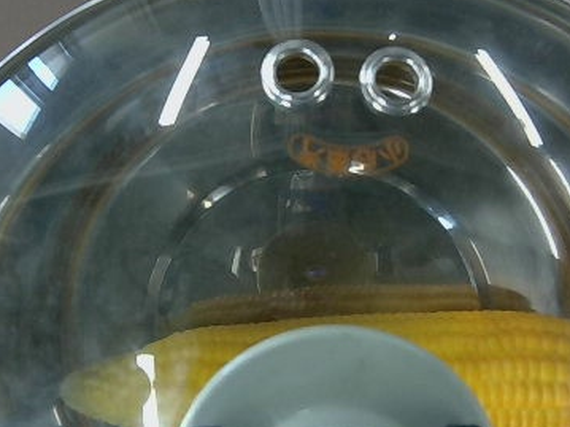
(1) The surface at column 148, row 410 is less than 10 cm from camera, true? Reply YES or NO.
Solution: NO
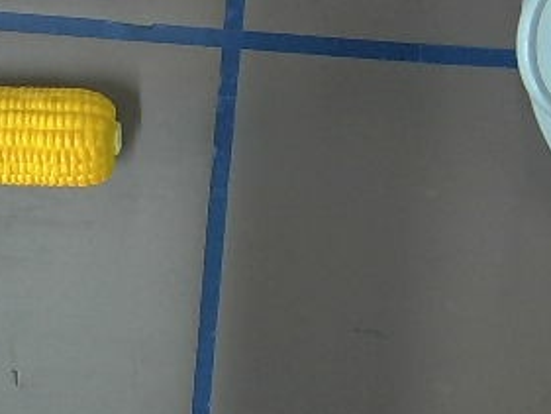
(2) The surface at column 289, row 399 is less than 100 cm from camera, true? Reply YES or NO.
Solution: YES
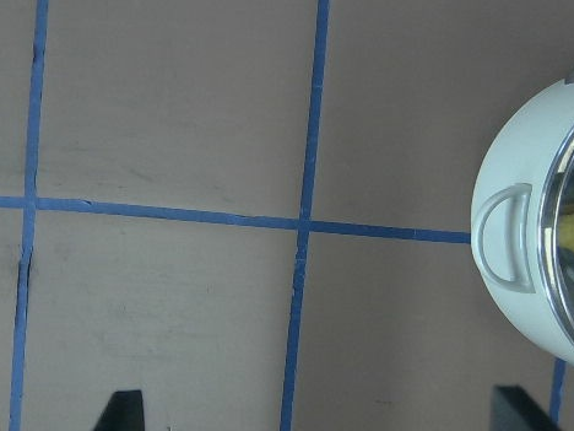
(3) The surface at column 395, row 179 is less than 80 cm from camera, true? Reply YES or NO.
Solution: YES
